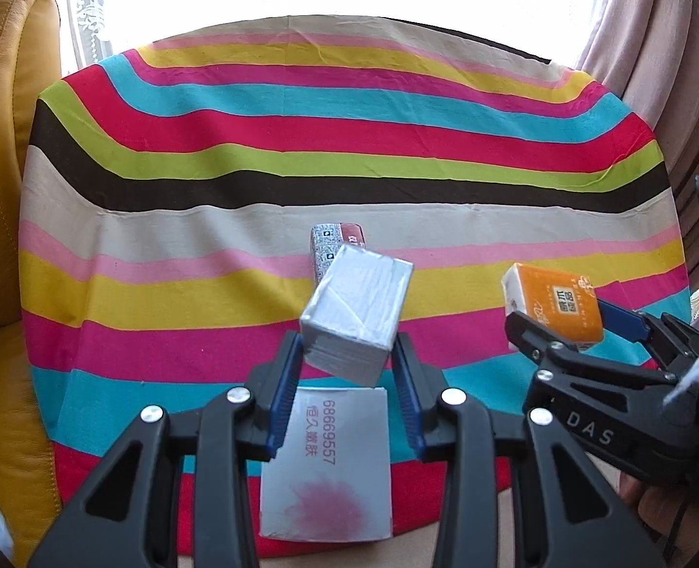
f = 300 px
farther from lens, point column 265, row 424 or point column 503, row 183 = Point column 503, row 183.
point column 452, row 433 distance from lens = 6.7 cm.
lens-to-point column 373, row 196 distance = 29.5 cm.
measured depth of point column 305, row 289 = 22.6 cm.
farther from camera (point column 272, row 51 vs point column 346, row 371) = Point column 272, row 51.
